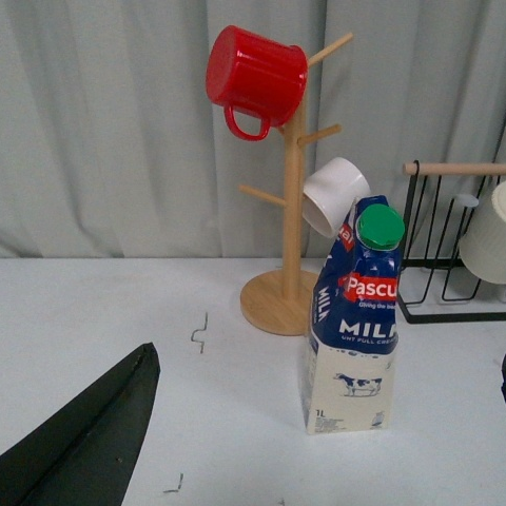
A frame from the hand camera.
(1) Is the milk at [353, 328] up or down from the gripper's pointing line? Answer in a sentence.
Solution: The gripper should go down.
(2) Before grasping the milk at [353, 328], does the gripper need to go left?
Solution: No.
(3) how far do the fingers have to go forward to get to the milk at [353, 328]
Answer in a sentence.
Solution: That'd be 14.5 centimeters.
